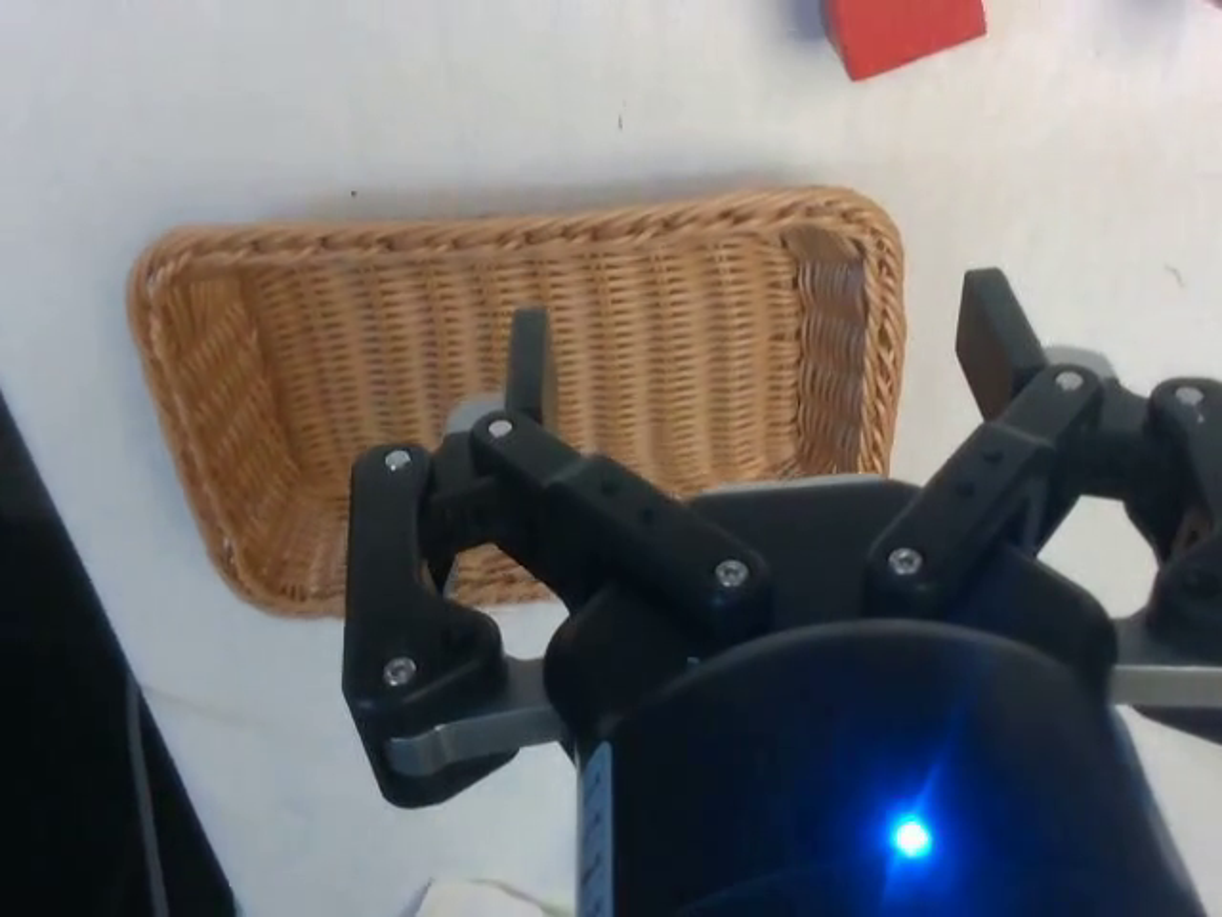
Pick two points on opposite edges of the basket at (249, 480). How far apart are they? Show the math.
Physical size: about 30.2 cm
Edges: (163, 427), (902, 378)
Apparent size = sqrt((902 - 163)^2 + (427 - 378)^2) = 741 px
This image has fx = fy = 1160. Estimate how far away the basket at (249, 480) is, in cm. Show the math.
Depth = focal length * physical size / apparent size = 1160 * 30.2 / 741 = 47.3 cm
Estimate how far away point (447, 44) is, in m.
0.445
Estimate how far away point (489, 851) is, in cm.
76.0
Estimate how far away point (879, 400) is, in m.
0.486
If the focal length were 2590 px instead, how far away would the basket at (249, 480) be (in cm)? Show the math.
Depth = focal length * physical size / apparent size = 2590 * 30.2 / 741 = 105.6 cm
